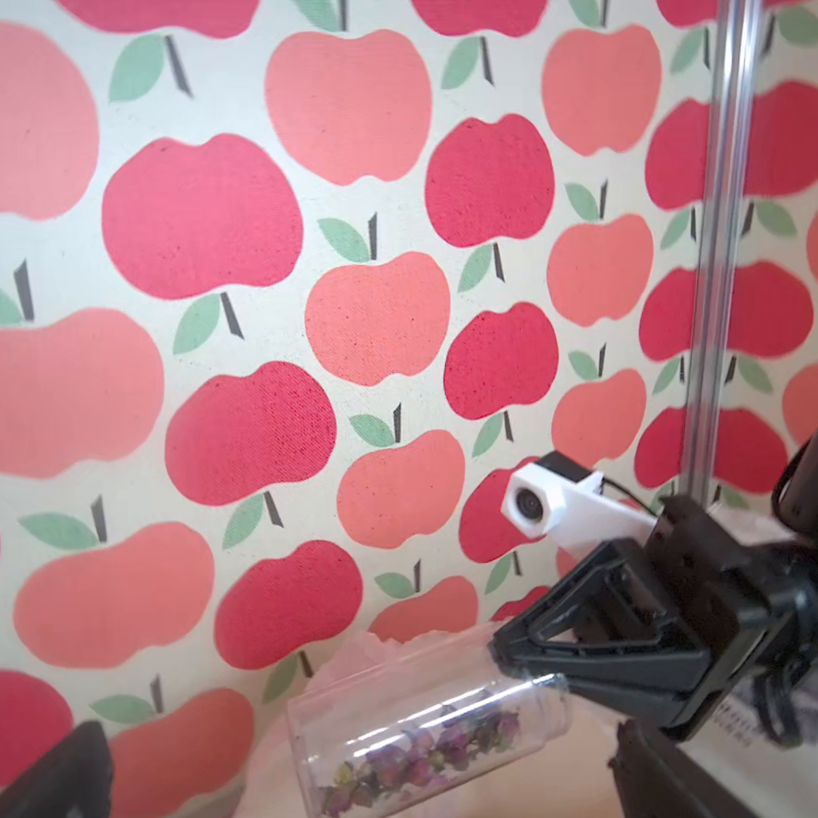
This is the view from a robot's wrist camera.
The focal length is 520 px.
1. Tool tip moves 4 inches along its heading. Still short of the moldy dried flower tea located at (x=413, y=756) afterwards?
No
2. Can you confirm the moldy dried flower tea located at (x=413, y=756) lies to the right of the end effector?
Yes
3. In the gripper frame, how far must I translate up or down so I'm aligned with the moldy dried flower tea located at (x=413, y=756)?
Down: 4.2 inches
